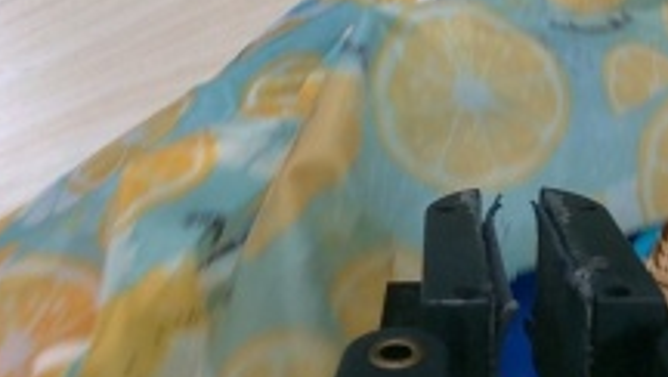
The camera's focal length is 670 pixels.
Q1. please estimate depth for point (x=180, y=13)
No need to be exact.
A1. Around 33cm.

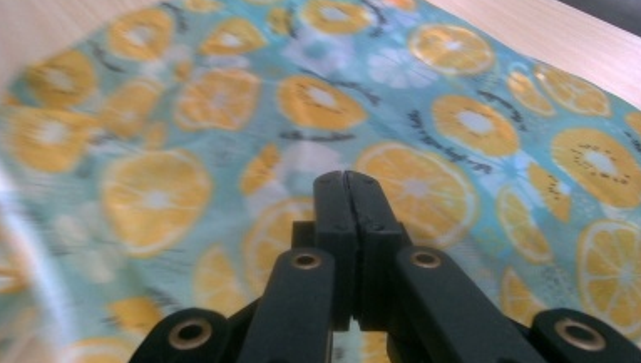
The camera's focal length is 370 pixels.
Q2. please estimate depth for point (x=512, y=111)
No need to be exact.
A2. Around 27cm.

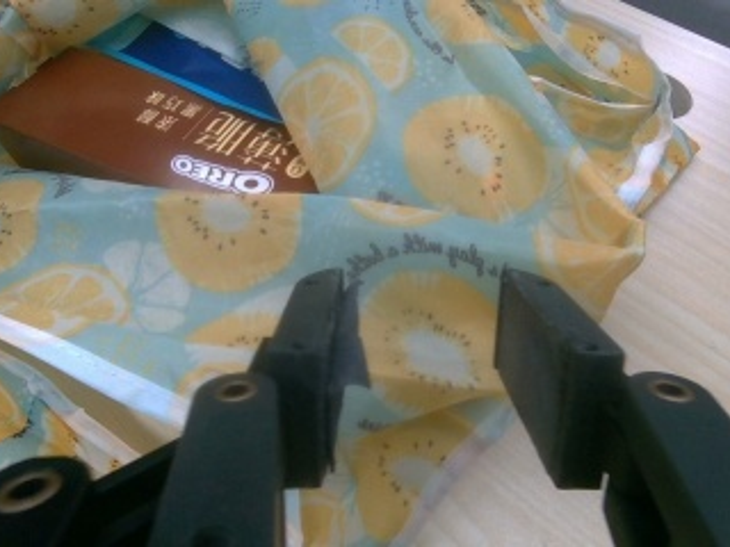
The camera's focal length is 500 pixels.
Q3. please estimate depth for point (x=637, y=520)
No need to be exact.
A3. Around 6cm.

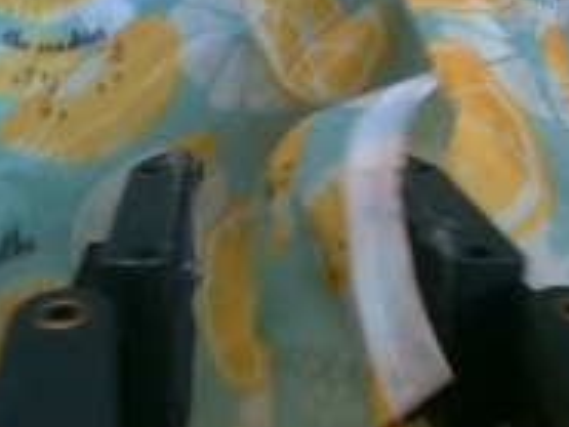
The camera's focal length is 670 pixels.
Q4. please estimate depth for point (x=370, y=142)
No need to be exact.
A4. Around 10cm.

